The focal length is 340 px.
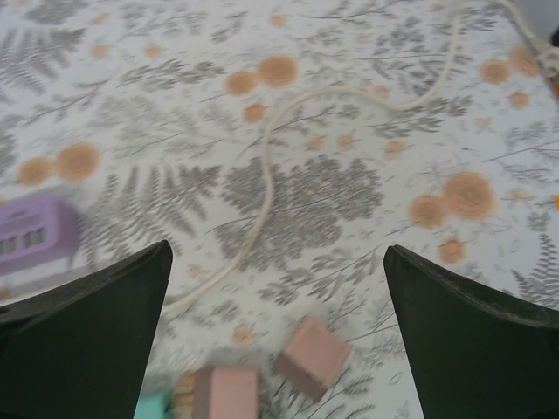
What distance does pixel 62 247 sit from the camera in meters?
0.287

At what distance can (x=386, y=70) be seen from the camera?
0.352 meters

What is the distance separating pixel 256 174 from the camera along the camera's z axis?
319 millimetres

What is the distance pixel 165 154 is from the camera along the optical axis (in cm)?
32.7

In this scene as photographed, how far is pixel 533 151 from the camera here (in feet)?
1.053

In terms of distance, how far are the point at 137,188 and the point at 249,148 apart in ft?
0.361

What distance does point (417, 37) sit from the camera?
0.364 metres

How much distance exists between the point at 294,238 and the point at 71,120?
0.252 metres

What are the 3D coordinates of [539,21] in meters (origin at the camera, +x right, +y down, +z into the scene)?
(0.303, -0.220, 0.401)

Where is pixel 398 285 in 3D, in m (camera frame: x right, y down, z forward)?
(0.045, 0.029, 0.131)

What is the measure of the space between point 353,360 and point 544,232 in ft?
0.662

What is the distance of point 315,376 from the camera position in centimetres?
23.9

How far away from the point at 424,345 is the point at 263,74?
1.021 feet

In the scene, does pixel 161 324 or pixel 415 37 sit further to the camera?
pixel 415 37

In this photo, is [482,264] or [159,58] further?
[159,58]

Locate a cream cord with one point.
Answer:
(266, 175)

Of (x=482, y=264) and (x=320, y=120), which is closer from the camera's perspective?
(x=482, y=264)

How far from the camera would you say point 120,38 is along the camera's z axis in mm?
371
